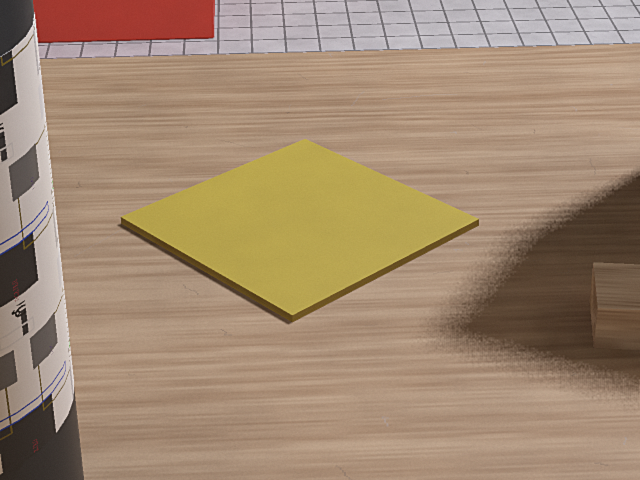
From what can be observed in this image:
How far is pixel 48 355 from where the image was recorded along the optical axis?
16.04 inches

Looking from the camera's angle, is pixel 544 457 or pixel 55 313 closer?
pixel 55 313

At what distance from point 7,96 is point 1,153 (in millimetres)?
14

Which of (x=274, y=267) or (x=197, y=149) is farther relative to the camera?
(x=197, y=149)

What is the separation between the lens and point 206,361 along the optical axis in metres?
0.520

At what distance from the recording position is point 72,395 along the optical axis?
43.2cm

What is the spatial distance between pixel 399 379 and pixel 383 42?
195.4 cm

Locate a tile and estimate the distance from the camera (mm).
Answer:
(299, 227), 595 mm

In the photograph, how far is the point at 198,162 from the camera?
2.137ft

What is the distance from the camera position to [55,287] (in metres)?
0.408

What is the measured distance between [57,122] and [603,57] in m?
0.271

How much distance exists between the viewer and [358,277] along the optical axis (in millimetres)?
562

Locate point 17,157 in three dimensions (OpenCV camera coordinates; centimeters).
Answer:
(-7.5, -2.1, 37.4)

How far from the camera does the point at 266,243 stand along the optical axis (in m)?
0.584

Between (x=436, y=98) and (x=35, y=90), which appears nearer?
(x=35, y=90)

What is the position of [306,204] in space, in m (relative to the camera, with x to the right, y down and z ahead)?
(-0.005, -0.014, 0.611)

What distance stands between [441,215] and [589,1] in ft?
6.758

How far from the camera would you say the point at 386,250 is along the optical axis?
57.9 cm
